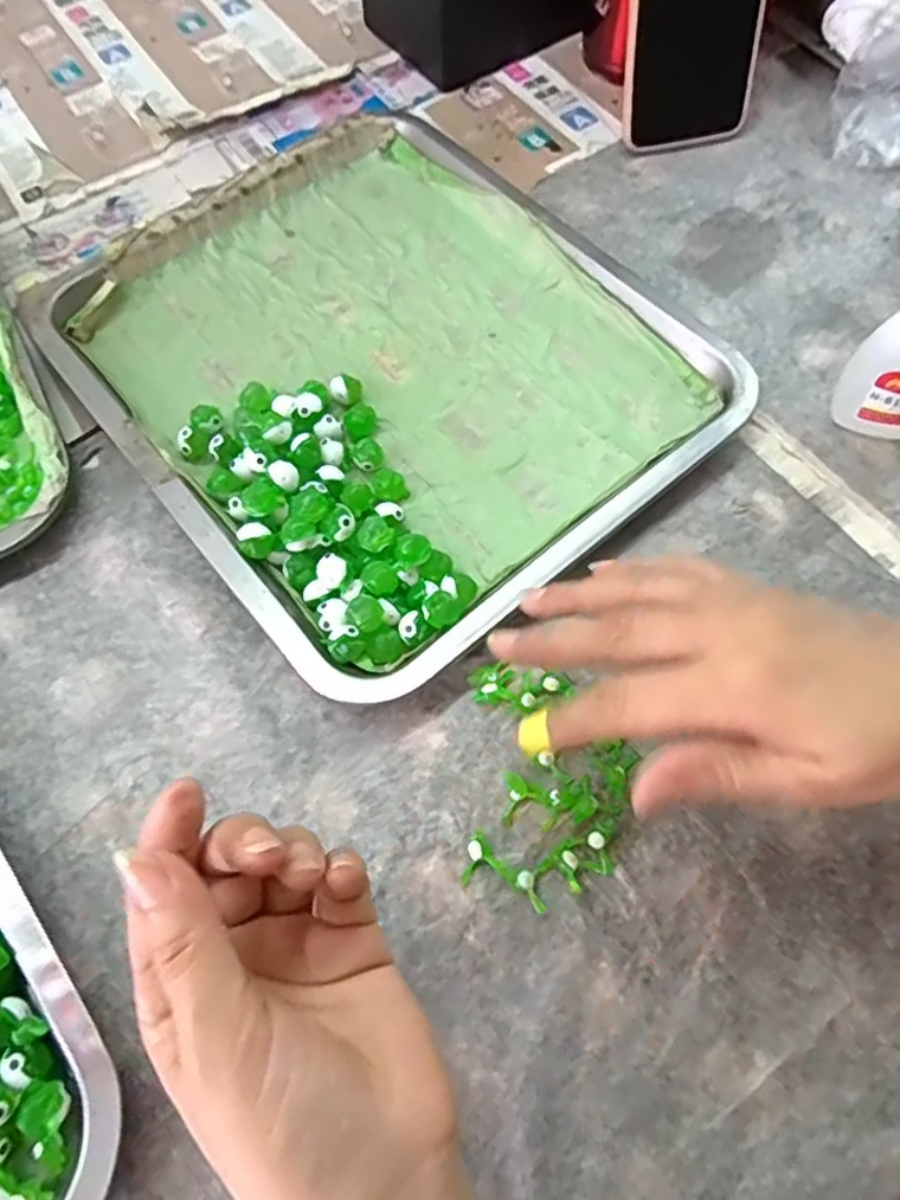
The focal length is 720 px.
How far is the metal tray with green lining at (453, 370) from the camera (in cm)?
37.3
